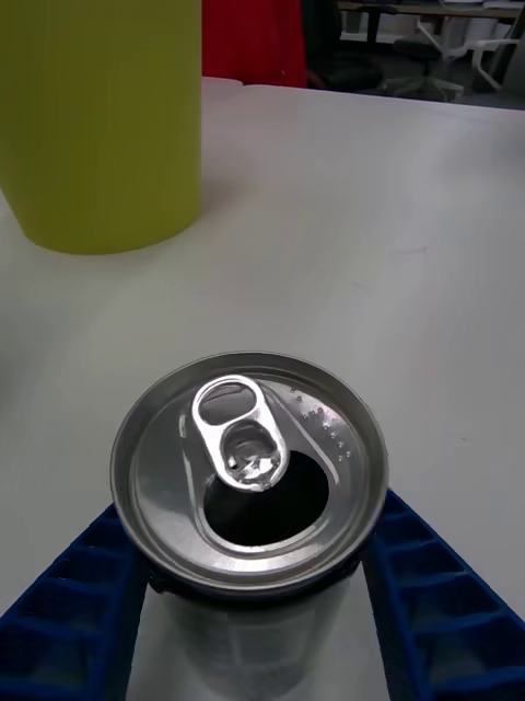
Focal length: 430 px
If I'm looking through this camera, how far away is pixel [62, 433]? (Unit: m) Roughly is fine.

0.21

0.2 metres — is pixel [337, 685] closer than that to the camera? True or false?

true

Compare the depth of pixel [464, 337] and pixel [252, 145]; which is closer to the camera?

pixel [464, 337]

